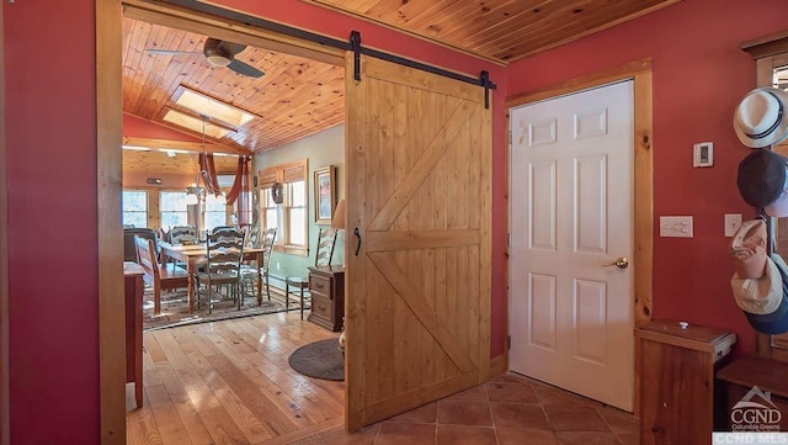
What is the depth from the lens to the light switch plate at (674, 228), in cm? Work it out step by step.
Edge pixels: (659, 226), (693, 226)
True span parallel to the image plane ≈ 19.9 cm
Apparent span = 693 - 659 = 34 px
Focal length ≈ 420 px
Depth = focal length * true span / apparent span = 420 * 19.9 / 34 = 245.8 cm
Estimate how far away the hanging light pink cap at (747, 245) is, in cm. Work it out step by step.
Edge pixels: (749, 220), (749, 279)
True span parallel to the image plane ≈ 26.7 cm
Apparent span = 279 - 220 = 59 px
Depth = focal length * true span / apparent span = 420 * 26.7 / 59 = 190.1 cm
